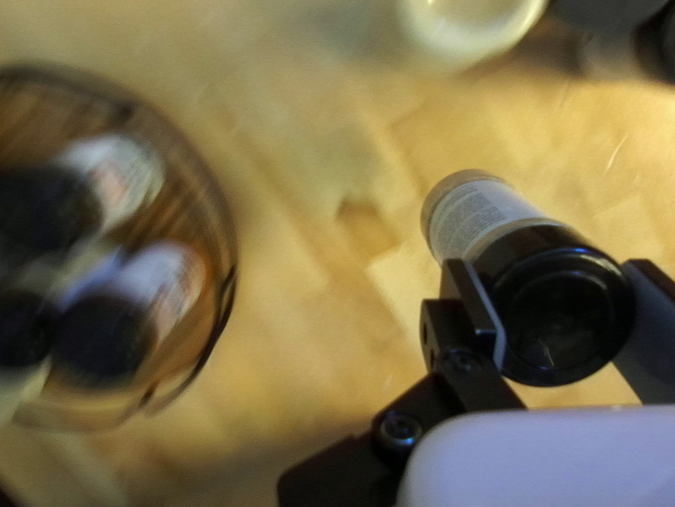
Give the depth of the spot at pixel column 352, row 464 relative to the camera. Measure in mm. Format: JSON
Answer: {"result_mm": 98}
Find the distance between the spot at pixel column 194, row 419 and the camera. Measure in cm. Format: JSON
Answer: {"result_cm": 42.2}
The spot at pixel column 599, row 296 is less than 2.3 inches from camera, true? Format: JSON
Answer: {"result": false}
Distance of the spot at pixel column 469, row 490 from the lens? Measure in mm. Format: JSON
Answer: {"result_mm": 70}
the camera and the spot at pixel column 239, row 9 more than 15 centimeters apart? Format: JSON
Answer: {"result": true}
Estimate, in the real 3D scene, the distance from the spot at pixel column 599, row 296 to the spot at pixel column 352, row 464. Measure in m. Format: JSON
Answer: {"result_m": 0.086}
